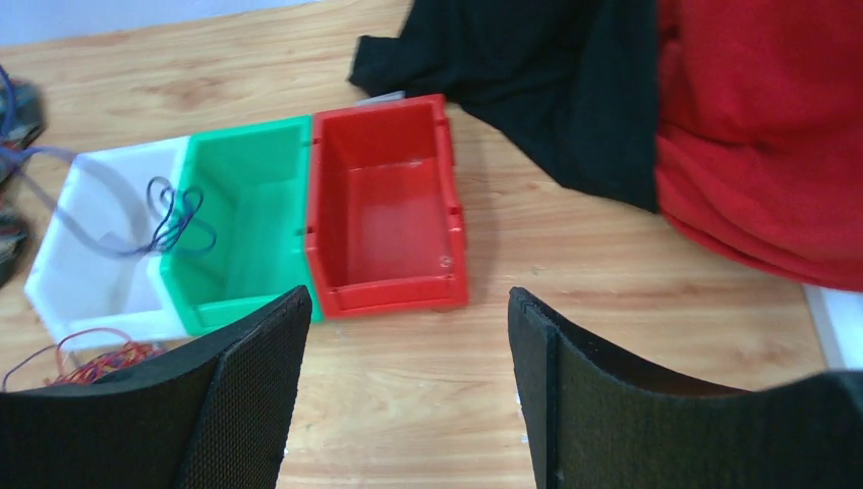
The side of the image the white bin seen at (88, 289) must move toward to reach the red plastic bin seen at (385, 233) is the right.
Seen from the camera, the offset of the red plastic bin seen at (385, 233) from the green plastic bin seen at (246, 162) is 0.140 meters right, 0.071 meters down and 0.016 meters back.
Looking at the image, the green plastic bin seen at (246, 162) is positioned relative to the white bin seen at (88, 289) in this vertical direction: up.
